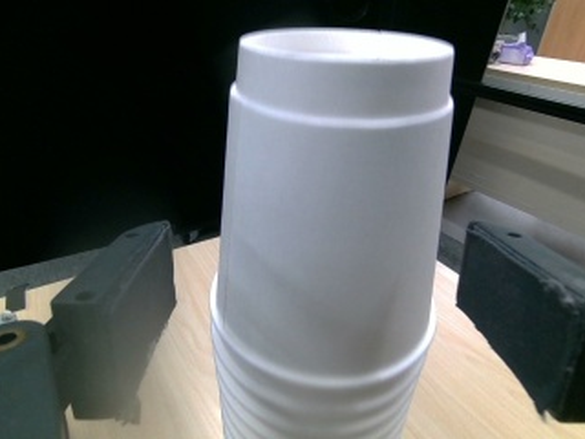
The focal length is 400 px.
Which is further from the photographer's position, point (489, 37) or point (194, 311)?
point (489, 37)

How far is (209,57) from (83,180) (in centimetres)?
52.4

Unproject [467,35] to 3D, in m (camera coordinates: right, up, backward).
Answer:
(0.521, 0.549, -1.194)

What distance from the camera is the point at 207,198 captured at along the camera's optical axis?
1.353m

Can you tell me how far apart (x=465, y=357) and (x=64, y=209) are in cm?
116.0

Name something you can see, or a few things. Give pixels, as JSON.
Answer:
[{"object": "top cup", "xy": [337, 192]}]

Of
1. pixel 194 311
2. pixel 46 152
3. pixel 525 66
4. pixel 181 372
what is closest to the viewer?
pixel 181 372

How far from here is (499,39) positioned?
5.813 ft

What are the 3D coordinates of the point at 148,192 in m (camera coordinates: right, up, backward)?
(-0.463, 0.086, -1.268)

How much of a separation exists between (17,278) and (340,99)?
1.747m

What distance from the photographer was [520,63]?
1642 millimetres

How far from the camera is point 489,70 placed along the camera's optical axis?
1554mm

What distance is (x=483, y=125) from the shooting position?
5.376ft

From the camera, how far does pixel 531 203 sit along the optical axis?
1.565 metres

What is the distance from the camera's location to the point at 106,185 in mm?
1198

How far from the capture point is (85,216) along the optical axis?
1.209 meters

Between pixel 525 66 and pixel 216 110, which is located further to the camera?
pixel 525 66

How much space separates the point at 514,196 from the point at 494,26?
71.3 cm
